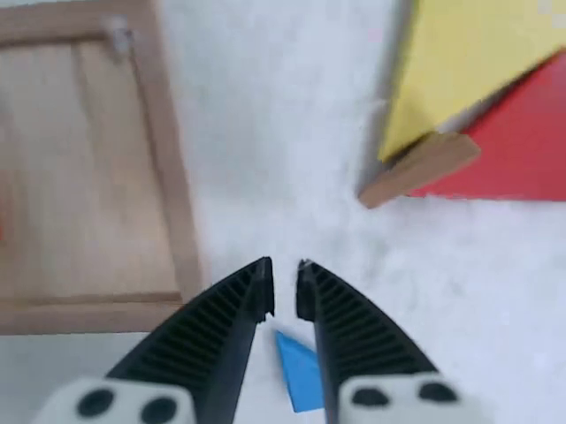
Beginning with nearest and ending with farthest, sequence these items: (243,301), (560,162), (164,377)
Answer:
(164,377) < (243,301) < (560,162)

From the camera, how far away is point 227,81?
14.6cm

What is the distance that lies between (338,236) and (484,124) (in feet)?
0.215

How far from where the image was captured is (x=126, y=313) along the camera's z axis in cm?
17.3

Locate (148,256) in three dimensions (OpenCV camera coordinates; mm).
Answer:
(-53, 21, 165)

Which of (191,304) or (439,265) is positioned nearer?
(191,304)

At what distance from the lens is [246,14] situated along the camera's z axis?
140 millimetres

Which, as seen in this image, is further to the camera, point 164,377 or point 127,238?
point 127,238

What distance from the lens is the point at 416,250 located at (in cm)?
16.1

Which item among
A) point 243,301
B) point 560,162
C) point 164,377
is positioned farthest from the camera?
point 560,162

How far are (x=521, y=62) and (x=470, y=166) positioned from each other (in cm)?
3.8

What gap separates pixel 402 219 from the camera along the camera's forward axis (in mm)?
158

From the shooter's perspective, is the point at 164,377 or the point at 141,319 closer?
the point at 164,377

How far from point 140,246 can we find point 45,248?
0.040 metres

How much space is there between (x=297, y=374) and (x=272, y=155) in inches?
3.64

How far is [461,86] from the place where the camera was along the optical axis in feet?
0.446

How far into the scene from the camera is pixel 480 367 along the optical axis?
0.573 feet

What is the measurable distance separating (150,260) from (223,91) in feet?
0.244

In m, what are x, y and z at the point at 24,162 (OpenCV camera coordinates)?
(-0.100, -0.017, 0.158)

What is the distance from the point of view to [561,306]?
0.544 feet

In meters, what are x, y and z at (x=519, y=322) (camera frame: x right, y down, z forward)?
(0.101, 0.049, 0.168)

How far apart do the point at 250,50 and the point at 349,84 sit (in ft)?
0.122

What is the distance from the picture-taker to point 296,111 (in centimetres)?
14.8
